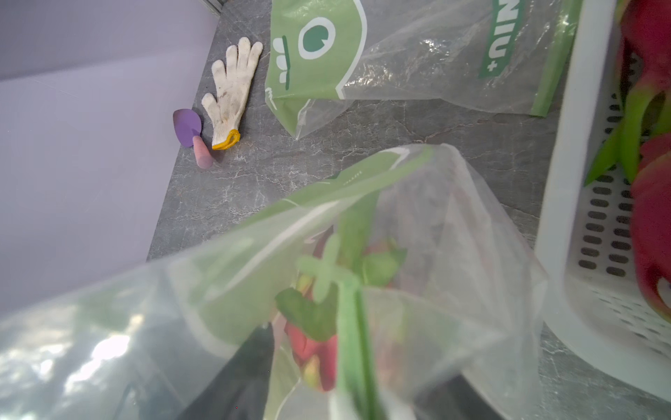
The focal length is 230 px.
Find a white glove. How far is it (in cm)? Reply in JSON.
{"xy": [224, 108], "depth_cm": 45.3}
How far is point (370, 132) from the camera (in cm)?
30.3
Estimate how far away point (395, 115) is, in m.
0.291
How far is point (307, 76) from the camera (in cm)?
24.3
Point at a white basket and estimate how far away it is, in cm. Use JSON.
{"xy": [581, 231], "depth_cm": 19.4}
